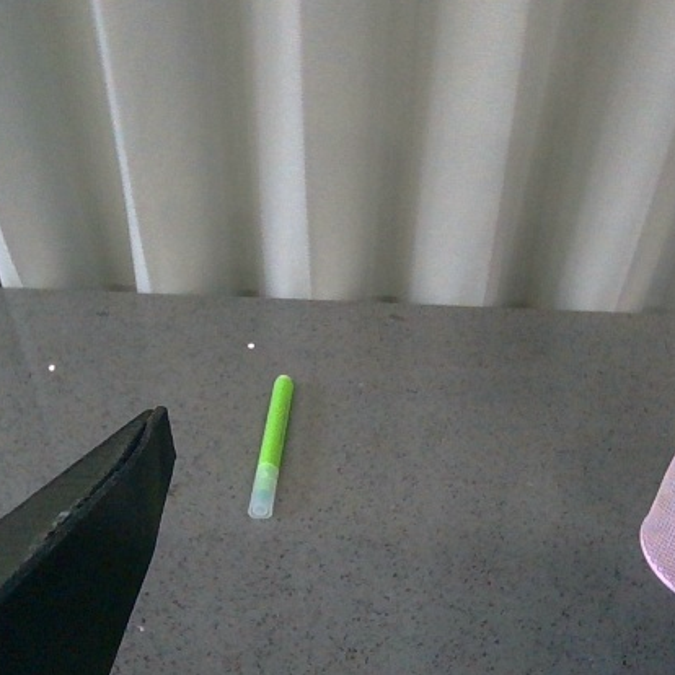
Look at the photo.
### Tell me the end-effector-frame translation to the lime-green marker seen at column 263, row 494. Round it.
You'd move 0.08 m left, 0.26 m down and 0.24 m forward.

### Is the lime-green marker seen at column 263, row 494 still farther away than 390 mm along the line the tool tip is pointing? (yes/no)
No.

